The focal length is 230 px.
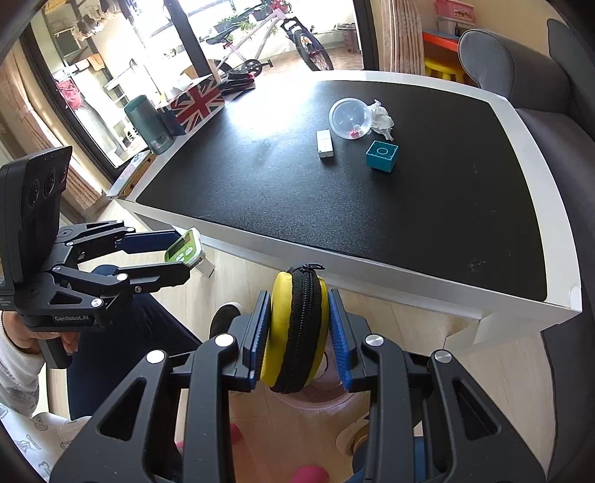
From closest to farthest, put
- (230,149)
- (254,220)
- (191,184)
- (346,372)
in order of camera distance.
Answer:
(346,372)
(254,220)
(191,184)
(230,149)

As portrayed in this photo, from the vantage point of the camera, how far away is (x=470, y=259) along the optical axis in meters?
0.172

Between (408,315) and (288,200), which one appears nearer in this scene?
(288,200)

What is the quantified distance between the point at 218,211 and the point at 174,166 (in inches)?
8.41

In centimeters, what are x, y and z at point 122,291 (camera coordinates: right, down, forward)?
(-10.8, 3.1, 11.0)

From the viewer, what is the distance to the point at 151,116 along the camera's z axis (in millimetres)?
395

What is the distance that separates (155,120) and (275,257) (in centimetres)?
45.0

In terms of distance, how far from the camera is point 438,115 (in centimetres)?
29.8

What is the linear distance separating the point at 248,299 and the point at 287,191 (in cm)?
51.7

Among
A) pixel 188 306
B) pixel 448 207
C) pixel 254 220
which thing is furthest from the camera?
pixel 188 306

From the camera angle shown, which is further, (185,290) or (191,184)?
(185,290)

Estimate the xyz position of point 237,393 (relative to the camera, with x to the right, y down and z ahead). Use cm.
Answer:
(-17.2, 43.8, 54.4)

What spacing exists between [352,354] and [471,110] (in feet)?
1.586

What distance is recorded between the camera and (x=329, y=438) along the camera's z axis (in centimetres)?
42.9

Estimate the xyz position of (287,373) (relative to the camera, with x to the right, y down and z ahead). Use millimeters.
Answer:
(-4, 61, 95)

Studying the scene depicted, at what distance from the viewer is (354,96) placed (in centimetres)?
38.0

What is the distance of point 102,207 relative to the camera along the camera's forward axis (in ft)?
4.749

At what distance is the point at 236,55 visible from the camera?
122.5cm

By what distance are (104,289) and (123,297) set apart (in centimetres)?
1.4

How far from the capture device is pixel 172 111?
1.376 ft

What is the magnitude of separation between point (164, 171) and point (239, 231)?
0.909 ft

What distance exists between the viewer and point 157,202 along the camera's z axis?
0.343 meters
